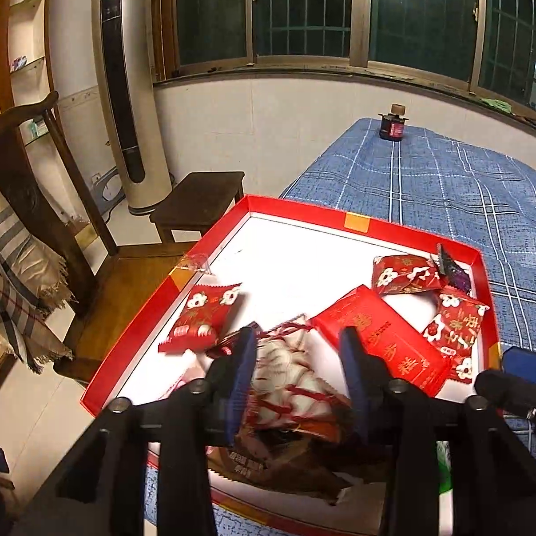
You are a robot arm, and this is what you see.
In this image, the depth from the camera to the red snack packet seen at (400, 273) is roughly 8.1 in.
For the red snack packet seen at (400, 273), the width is 1.3 in.
